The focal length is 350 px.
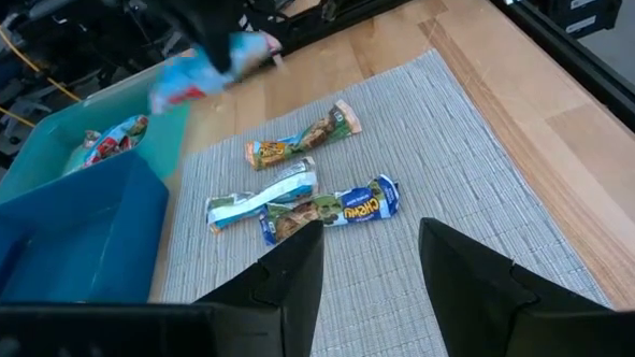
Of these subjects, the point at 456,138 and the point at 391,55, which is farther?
the point at 391,55

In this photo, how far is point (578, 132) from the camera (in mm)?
296

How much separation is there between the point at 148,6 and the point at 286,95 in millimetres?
227

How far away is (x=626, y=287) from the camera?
220mm

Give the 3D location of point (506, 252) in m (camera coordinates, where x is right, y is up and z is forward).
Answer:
(0.145, -0.056, 0.260)

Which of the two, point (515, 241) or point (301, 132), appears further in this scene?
point (301, 132)

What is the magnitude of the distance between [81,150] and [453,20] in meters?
0.64

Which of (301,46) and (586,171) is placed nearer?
(586,171)

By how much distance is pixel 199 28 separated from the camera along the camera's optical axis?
28.2cm

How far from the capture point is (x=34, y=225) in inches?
19.31

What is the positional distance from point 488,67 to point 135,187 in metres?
0.42

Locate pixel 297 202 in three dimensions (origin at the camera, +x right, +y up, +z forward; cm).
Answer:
(-1.9, -2.4, 34.1)

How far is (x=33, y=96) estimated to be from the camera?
3222 millimetres

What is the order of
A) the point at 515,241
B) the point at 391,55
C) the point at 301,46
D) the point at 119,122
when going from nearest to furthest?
1. the point at 515,241
2. the point at 391,55
3. the point at 301,46
4. the point at 119,122

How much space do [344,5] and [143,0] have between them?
34.0 centimetres

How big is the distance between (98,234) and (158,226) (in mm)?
108

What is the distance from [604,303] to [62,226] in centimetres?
61.1

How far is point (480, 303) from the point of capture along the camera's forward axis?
65 mm

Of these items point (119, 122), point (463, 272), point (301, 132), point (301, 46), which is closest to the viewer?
point (463, 272)

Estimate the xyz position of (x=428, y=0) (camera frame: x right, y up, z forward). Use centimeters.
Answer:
(16.5, 26.4, 50.6)

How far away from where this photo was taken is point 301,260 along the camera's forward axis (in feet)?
0.25

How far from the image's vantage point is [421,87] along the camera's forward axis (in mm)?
399

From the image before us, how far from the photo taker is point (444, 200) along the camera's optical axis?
0.30 metres
